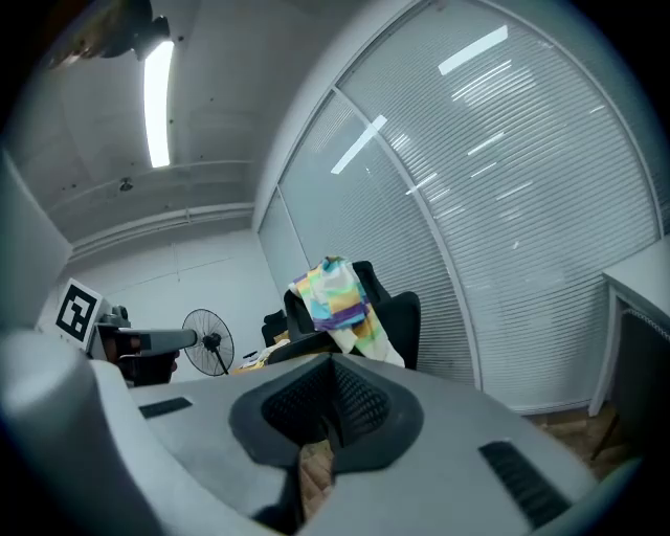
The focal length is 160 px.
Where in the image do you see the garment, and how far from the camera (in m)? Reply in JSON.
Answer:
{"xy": [335, 297], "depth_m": 0.322}

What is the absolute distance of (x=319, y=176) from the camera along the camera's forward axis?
1.07 meters

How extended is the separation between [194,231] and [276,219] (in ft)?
5.00

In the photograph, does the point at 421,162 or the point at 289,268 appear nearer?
the point at 421,162

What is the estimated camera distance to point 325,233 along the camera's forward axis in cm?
119.7

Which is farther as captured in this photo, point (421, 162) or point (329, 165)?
point (329, 165)

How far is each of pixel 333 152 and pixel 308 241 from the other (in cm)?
74.3

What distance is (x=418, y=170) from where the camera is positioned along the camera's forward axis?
0.61 m

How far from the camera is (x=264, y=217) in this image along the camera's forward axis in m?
1.98

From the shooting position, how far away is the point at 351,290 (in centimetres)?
33.0

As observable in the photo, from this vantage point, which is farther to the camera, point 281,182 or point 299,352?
point 281,182

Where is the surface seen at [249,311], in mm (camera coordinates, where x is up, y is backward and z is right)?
(-585, -2081, -1240)

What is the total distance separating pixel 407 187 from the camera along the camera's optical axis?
26.65 inches

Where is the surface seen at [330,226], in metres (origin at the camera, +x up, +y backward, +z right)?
(0.326, -1.135, -0.040)

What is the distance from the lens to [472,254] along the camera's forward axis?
0.54 meters

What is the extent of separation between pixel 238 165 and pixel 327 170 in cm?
215.6

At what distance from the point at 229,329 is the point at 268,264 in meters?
1.09

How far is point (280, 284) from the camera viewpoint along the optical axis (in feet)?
6.94
